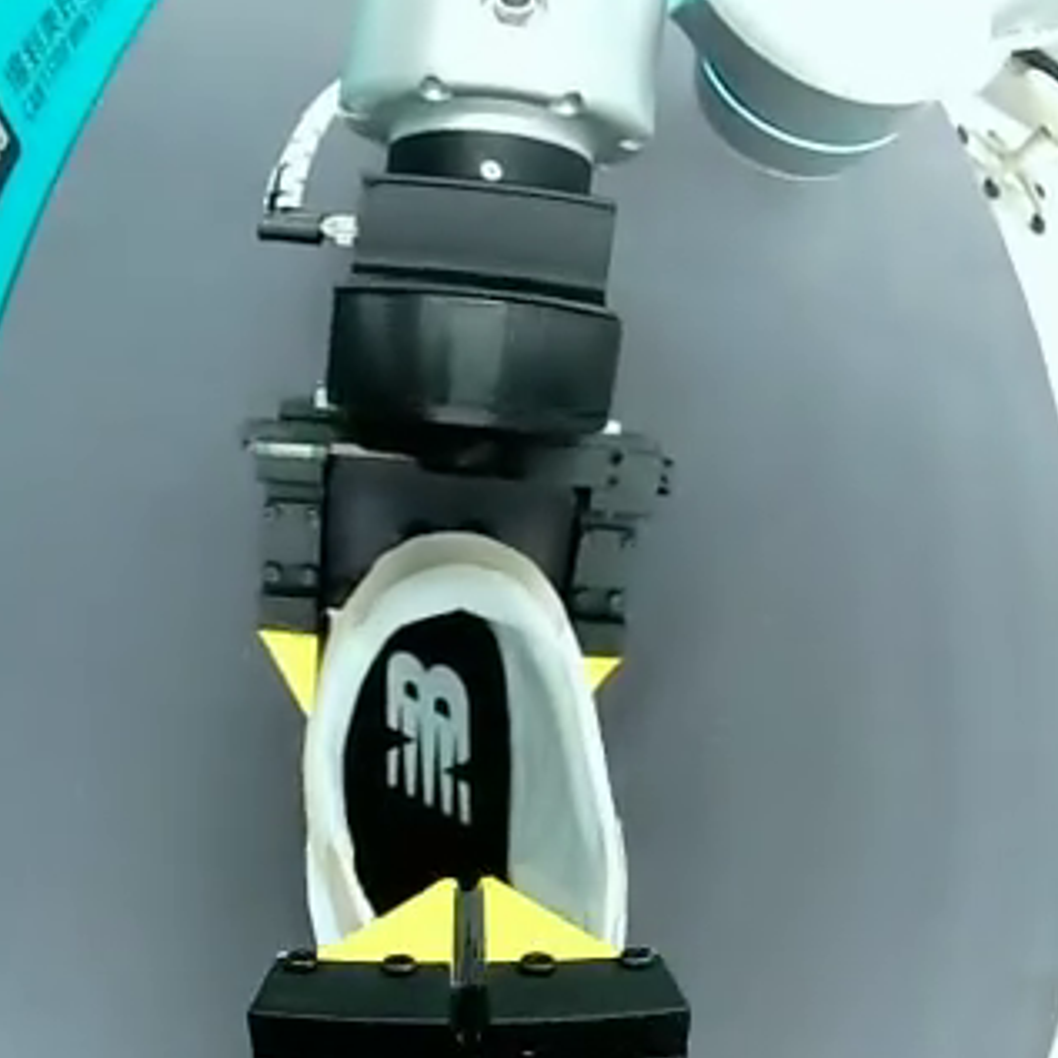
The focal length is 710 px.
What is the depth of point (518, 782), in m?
0.236
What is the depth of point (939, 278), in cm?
35.8
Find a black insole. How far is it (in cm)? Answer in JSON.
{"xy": [428, 765], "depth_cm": 23.5}
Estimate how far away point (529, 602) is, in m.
0.183
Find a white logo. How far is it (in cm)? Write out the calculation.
Position in the image: (428, 699)
Edge pixels: (428, 669), (428, 802)
Size in pixels = 802 - 669 = 133 px
Physical size ≈ 4.6 cm
Distance from the camera = focal length × physical size / size in pixels = 710 × 4.6 / 133 = 24.6 cm
